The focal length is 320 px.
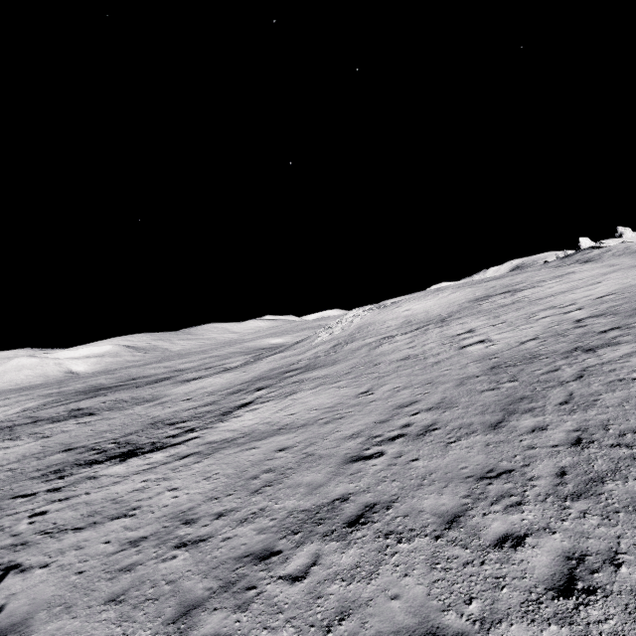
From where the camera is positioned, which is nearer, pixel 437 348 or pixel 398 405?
pixel 398 405

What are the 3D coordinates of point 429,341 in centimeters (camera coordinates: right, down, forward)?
(789, 165, 2245)

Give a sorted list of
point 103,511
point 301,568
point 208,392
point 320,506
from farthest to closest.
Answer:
point 208,392 → point 103,511 → point 320,506 → point 301,568

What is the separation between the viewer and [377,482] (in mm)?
8945

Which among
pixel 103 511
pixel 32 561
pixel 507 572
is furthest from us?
pixel 103 511

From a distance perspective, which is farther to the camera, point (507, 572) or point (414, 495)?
point (414, 495)

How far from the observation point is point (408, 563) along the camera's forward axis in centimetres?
613

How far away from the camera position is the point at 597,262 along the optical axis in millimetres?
36906

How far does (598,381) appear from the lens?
10336 mm

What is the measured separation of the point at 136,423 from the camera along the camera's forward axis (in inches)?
1016

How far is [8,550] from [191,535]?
23.4 ft

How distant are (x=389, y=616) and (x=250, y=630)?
254 cm

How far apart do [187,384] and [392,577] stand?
37.9 metres

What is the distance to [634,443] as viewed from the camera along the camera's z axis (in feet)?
23.9

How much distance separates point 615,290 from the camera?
19.5 meters

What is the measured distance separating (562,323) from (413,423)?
11.3 metres

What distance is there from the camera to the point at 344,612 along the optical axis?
5.59 m

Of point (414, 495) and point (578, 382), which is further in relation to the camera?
point (578, 382)

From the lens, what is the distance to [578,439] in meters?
8.02

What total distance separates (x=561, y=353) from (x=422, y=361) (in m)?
6.78

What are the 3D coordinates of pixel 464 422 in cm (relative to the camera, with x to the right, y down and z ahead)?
(490, 350, 1062)

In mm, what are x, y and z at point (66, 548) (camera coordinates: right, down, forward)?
(-7965, 7274, 10055)

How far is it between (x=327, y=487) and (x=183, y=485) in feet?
21.1
